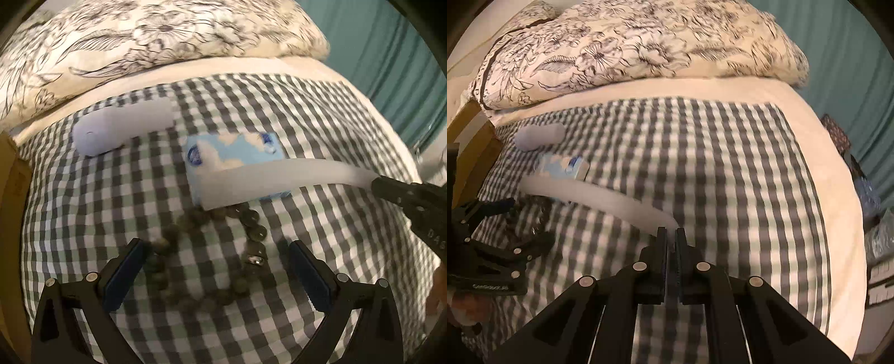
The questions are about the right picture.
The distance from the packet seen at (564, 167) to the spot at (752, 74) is 41 centimeters.
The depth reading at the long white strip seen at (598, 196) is 15 centimeters.
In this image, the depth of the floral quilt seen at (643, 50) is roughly 25 centimeters.
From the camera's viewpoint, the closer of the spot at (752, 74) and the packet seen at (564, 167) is the packet seen at (564, 167).
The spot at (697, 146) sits 18 centimeters from the camera.
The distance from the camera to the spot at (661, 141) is 19 centimeters.
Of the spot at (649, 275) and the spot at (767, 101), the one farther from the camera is the spot at (767, 101).
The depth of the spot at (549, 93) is 29 centimeters.
